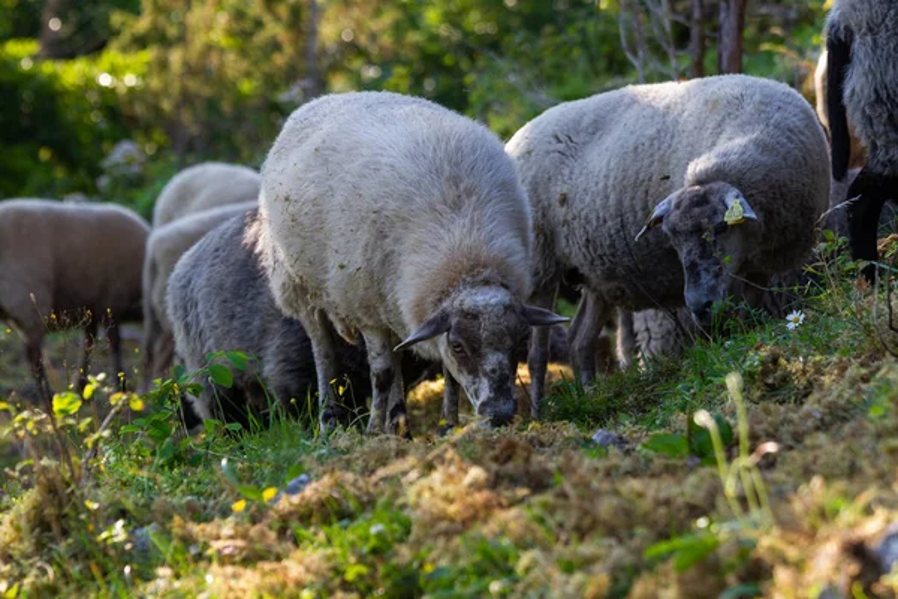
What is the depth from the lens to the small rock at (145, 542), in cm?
729.5
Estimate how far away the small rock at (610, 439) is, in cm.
789.8
